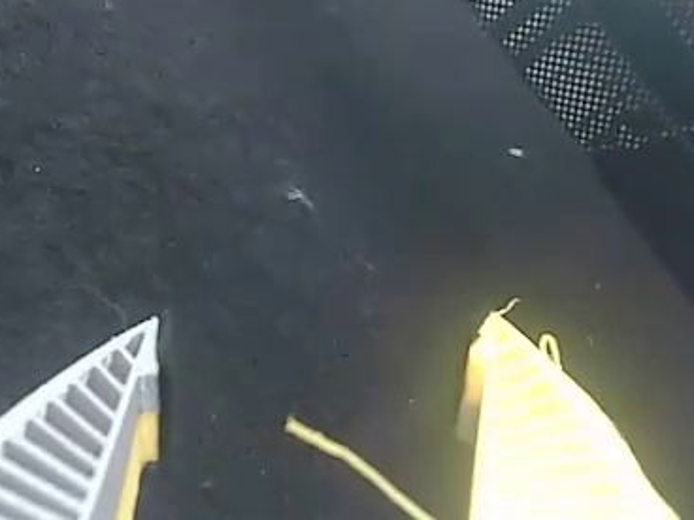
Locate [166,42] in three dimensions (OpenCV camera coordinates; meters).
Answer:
(-0.062, -0.075, 0.290)

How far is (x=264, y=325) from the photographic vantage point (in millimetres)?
254

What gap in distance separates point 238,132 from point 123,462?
0.198 m

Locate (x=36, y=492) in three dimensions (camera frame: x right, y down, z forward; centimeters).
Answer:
(-3.4, 2.5, 9.2)

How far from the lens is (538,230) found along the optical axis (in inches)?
15.14

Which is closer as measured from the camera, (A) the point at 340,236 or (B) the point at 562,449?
(B) the point at 562,449

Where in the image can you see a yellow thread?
[374, 485]

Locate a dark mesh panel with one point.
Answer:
(687, 29)

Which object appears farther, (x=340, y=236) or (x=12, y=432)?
(x=340, y=236)

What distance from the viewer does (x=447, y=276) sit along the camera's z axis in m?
0.325

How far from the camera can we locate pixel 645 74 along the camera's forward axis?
474mm

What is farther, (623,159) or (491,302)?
(623,159)

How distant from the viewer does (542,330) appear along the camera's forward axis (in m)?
0.345

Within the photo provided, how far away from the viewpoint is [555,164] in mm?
429

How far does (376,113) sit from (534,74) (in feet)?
0.629

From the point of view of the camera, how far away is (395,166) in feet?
1.117

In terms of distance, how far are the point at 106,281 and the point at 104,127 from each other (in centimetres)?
5.4

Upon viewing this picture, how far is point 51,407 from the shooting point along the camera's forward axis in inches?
4.14
